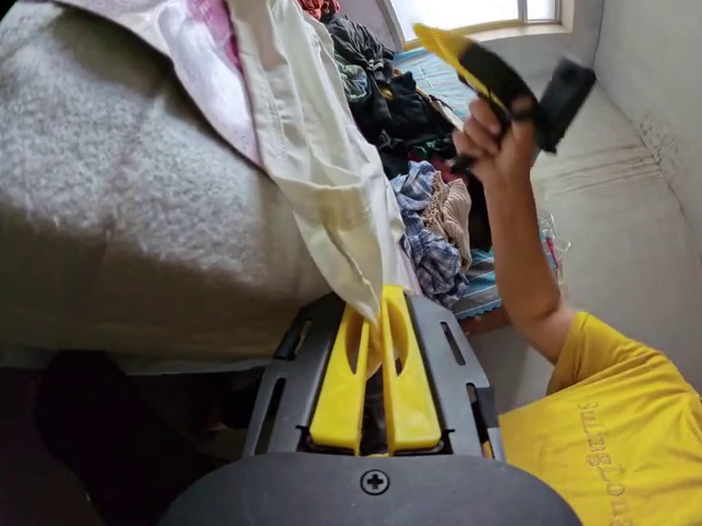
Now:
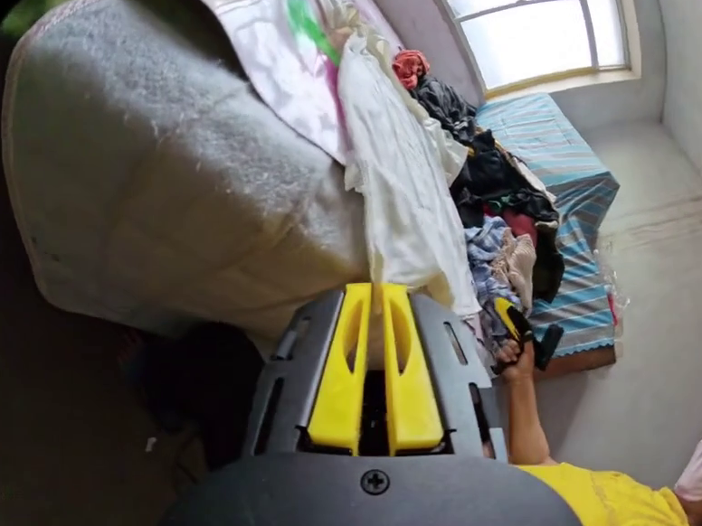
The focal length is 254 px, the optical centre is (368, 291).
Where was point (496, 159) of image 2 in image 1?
[417, 102]
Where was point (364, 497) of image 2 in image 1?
on the gripper
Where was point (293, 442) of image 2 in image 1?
on the gripper
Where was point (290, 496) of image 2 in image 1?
on the gripper
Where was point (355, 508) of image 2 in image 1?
on the gripper
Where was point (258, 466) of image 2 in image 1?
on the gripper
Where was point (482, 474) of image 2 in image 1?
on the gripper
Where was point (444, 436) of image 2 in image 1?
on the gripper
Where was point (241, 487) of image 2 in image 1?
on the gripper
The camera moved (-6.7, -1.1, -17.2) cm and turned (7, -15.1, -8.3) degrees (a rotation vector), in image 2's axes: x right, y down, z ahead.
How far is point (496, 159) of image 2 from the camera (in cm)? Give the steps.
Match in image 1: (417, 102)
Lens distortion: too large to triangulate
Depth by eye ≈ 122.5 cm
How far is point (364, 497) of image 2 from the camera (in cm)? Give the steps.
Match in image 1: it moves with the camera, so can't triangulate
Depth by eye ≈ 4.4 cm
